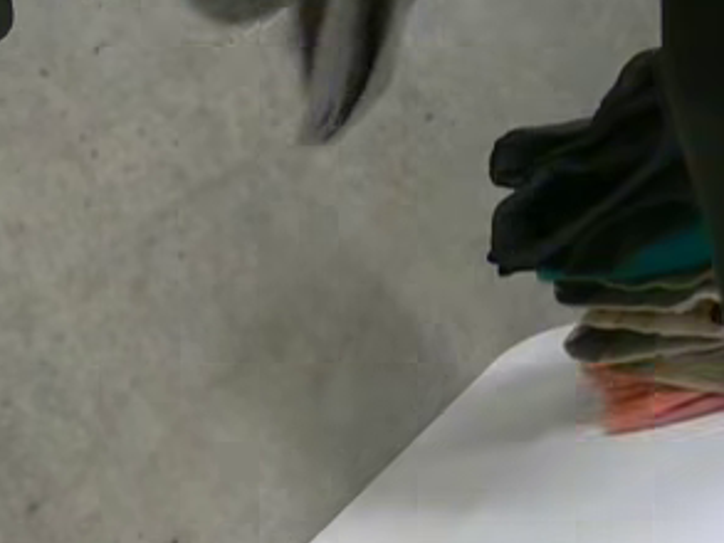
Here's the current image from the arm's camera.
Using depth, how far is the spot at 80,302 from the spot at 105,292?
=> 2 centimeters
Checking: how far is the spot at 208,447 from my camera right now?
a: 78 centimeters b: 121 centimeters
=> a
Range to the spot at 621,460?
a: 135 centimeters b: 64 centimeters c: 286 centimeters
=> b
